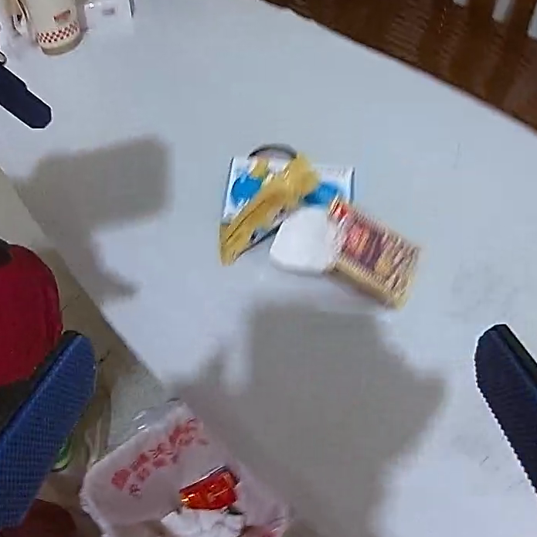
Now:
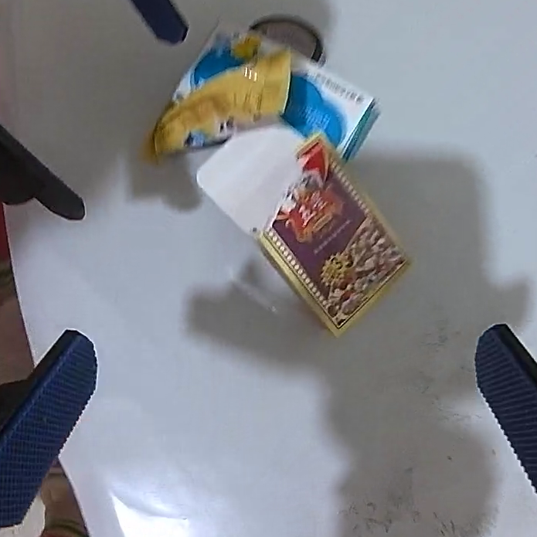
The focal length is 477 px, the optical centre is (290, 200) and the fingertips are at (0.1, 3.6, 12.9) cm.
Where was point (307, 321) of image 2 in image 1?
[378, 310]
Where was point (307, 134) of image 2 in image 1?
[324, 203]
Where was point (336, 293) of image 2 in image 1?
[390, 279]
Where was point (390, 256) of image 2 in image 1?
[408, 248]
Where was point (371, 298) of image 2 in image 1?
[409, 276]
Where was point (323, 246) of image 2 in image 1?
[371, 255]
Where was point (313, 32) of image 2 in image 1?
[283, 148]
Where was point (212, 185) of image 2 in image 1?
[285, 255]
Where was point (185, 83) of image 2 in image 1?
[228, 206]
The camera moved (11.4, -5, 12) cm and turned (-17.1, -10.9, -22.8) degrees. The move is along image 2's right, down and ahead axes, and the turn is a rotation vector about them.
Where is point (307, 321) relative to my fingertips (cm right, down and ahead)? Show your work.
In image 1: (378, 310)
Lens distortion: small
Corrected for the turn = (378, 310) rotated by (17.1, 10.9, 22.8) degrees = (447, 215)
Shift in x = 447 - 307 = 140 px
Pixels from centre = 447 - 290 = 157 px
Depth = (focal length * move right - pixels from centre * move ahead) / shift = (477 * 11.4 - 157 * 12) / 140 = (5437.8 - 1884) / 140 = 3553.8 / 140 = 25.4 cm
Right of the camera ~ 0.9 cm
Down from the camera ~ 6.6 cm
Offset = (right, down, depth) - fingertips = (0.9, 6.6, 25.4) - (0.1, 3.6, 12.9) = (0.8, 3.0, 12.5) cm
Is that point where the fingertips would close? no
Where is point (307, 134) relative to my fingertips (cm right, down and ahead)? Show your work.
In image 1: (324, 203)
Lens distortion: small
Corrected for the turn = (324, 203) rotated by (17.1, 10.9, 22.8) degrees = (444, 91)
Shift in x = 444 - 307 = 137 px
Pixels from centre = 444 - 290 = 154 px
Depth = (focal length * move right - pixels from centre * move ahead) / shift = (477 * 11.4 - 154 * 12) / 137 = (5437.8 - 1848) / 137 = 3589.8 / 137 = 26.2 cm
Right of the camera = (x - centre x) * depth / focal length = (307 - 290) * 26.2 / 477 = 0.9 cm
Down from the camera = (y - centre y) * depth / focal length = (134 - 200) * 26.2 / 477 = -3.6 cm
Offset = (right, down, depth) - fingertips = (0.9, -3.6, 26.2) - (0.1, 3.6, 12.9) = (0.8, -7.2, 13.3) cm
Is that point where the fingertips would close? no
